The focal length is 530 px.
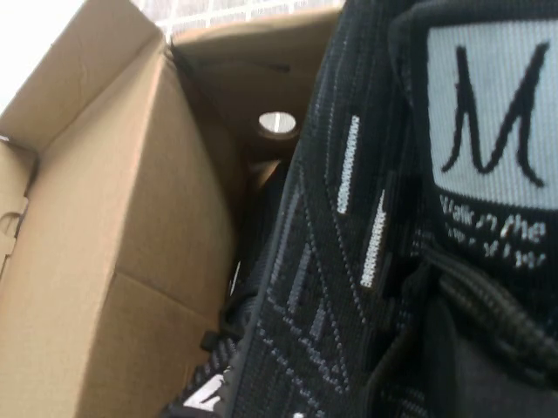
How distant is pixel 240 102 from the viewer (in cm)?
32.1

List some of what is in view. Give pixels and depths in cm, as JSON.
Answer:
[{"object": "shoe", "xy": [349, 262], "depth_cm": 12.6}, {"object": "white tongue label", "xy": [493, 114], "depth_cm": 8.7}]

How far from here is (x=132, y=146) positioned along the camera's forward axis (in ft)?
0.93

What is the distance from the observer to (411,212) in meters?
0.12

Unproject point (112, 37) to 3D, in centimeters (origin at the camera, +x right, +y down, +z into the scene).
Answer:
(-9.6, -10.8, 31.2)

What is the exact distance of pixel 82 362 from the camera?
0.777 feet

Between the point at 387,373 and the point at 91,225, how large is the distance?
8.29 inches

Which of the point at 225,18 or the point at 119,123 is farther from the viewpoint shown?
the point at 225,18

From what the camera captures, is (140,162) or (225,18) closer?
(140,162)

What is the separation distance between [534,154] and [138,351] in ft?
0.75

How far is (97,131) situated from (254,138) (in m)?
0.10

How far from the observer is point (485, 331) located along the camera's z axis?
8.8cm

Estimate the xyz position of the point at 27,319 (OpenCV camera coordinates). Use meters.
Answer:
(-0.143, 0.057, 0.308)

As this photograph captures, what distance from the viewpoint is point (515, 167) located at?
0.09 m

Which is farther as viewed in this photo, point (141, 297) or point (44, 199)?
point (44, 199)

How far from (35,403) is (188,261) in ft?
0.36

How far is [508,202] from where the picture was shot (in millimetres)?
88

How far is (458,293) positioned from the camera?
0.322 ft
